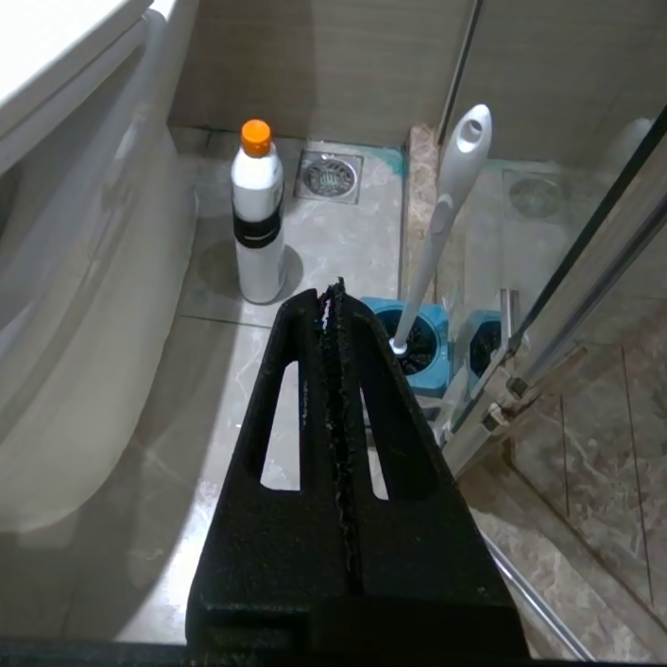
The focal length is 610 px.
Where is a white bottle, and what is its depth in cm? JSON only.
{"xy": [257, 180], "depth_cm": 64.2}
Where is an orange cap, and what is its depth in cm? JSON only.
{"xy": [257, 135], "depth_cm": 62.0}
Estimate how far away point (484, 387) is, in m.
0.46
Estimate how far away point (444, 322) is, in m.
0.60
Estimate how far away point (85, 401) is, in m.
0.63
